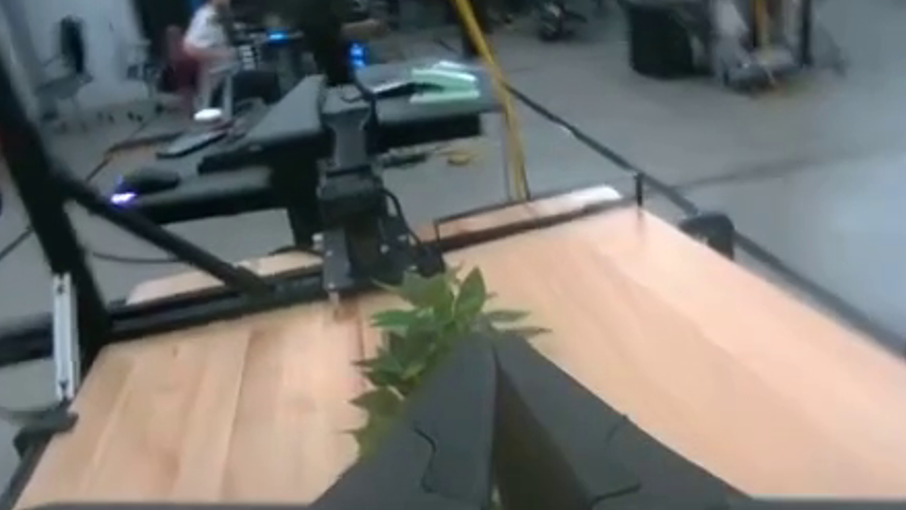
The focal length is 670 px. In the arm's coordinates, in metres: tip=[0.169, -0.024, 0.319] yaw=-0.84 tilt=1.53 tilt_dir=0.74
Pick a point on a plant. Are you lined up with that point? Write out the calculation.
Plant: at (424, 329)
Where the gripper would land if lowered vertically: below the picture
Error right in the picture ≈ -0.048 m
Error up in the picture ≈ 0.281 m
Picture right, in the arm's axes = (cos(yaw), sin(yaw)) = (cos(-0.84), sin(-0.84)) = (0.667, -0.745)
Picture up, in the arm's axes = (-sin(yaw), cos(yaw)) = (0.745, 0.667)
Move = error right * picture right + error up * picture up = -0.048 * (0.667, -0.745) + 0.281 * (0.745, 0.667) = (0.177, 0.223) m
Target = tip + move = (0.169, -0.024) + (0.177, 0.223) = (0.346, 0.199) m
Length of the move = sqrt(0.177^2 + 0.223^2) = 0.285 m
Lined up (within 0.02 m)? 0.285 >= 0.02, so no
